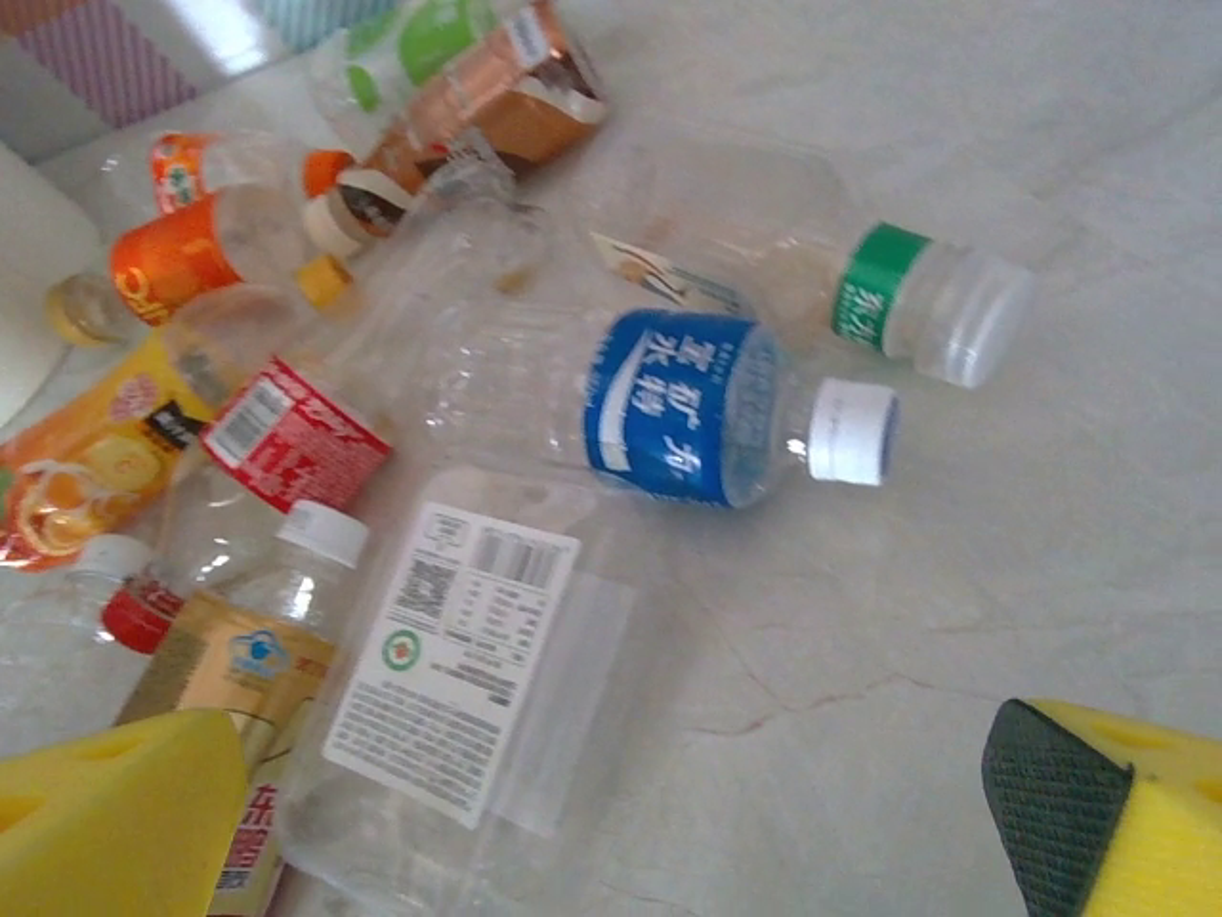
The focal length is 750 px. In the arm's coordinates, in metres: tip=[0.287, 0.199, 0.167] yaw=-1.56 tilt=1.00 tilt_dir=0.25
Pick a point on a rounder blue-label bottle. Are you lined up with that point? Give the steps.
Rounder blue-label bottle: pixel (678, 411)
Going straight down, the gripper lands at: (795, 812)
Error right in the image ≈ -0.011 m
Error up in the image ≈ 0.103 m
Image right, in the arm's axes = (cos(yaw), sin(yaw)) = (cos(-1.56), sin(-1.56)) = (0.011, -1.000)
Image up, in the arm's axes = (-sin(yaw), cos(yaw)) = (1.000, 0.011)
Move = error right × image right + error up × image up = -0.011 × (0.011, -1.000) + 0.103 × (1.000, 0.011) = (0.103, 0.012) m
New position = tip + move = (0.287, 0.199) + (0.103, 0.012) = (0.390, 0.211) m
Distance to move = √(0.103² + 0.012²) = 0.104 m
Lined up (within 0.02 m)? 0.104 ≥ 0.02, so no
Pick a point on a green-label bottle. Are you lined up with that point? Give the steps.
Green-label bottle: pixel (917, 306)
Going straight down, the gripper lands at: (795, 812)
Error right in the image ≈ 0.060 m
Error up in the image ≈ 0.133 m
Image right, in the arm's axes = (cos(yaw), sin(yaw)) = (cos(-1.56), sin(-1.56)) = (0.011, -1.000)
Image up, in the arm's axes = (-sin(yaw), cos(yaw)) = (1.000, 0.011)
Move = error right × image right + error up × image up = 0.060 × (0.011, -1.000) + 0.133 × (1.000, 0.011) = (0.134, -0.059) m
New position = tip + move = (0.287, 0.199) + (0.134, -0.059) = (0.421, 0.140) m
Distance to move = √(0.134² + (-0.059)²) = 0.146 m
Lined up (within 0.02 m)? 0.146 ≥ 0.02, so no
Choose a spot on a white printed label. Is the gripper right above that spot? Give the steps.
White printed label: pixel (478, 660)
Going straight down, the gripper lands at: (795, 812)
Error right in the image ≈ -0.080 m
Error up in the image ≈ 0.041 m
Image right, in the arm's axes = (cos(yaw), sin(yaw)) = (cos(-1.56), sin(-1.56)) = (0.011, -1.000)
Image up, in the arm's axes = (-sin(yaw), cos(yaw)) = (1.000, 0.011)
Move = error right × image right + error up × image up = -0.080 × (0.011, -1.000) + 0.041 × (1.000, 0.011) = (0.040, 0.080) m
New position = tip + move = (0.287, 0.199) + (0.040, 0.080) = (0.327, 0.279) m
Distance to move = √(0.040² + 0.080²) = 0.089 m
Lined up (within 0.02 m)? 0.089 ≥ 0.02, so no
